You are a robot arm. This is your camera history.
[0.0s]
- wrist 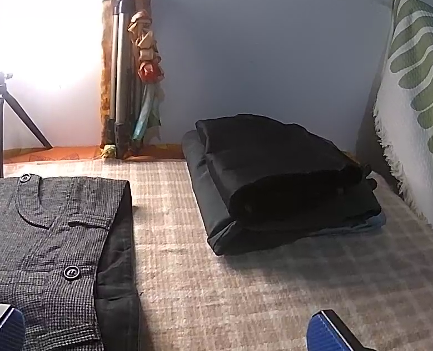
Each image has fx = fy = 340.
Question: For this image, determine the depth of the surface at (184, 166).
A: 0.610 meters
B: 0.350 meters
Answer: A

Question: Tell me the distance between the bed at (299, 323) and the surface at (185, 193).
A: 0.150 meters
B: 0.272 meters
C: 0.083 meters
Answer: B

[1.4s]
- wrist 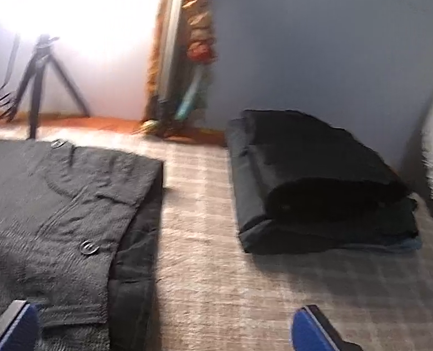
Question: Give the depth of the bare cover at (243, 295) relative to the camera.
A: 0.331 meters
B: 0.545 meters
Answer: A

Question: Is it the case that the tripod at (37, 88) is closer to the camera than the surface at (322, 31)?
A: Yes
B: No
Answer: A

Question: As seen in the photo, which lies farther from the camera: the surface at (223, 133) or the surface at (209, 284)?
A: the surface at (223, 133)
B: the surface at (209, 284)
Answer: A

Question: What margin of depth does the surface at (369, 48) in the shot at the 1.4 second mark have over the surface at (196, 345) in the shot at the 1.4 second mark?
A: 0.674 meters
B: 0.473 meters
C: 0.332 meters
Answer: C

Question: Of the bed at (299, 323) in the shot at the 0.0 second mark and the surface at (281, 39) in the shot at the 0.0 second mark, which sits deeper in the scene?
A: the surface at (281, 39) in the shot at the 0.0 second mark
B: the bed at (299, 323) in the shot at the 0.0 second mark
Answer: A

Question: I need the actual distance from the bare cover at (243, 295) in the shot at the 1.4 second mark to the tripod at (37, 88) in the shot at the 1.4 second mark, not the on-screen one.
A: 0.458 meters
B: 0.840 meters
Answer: A

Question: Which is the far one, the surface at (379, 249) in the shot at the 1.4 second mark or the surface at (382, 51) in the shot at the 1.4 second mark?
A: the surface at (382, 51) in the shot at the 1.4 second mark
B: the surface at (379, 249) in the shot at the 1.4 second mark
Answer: A

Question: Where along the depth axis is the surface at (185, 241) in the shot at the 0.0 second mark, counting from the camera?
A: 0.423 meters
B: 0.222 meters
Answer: A

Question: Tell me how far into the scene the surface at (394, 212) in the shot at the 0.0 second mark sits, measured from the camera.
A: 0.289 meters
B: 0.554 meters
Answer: B

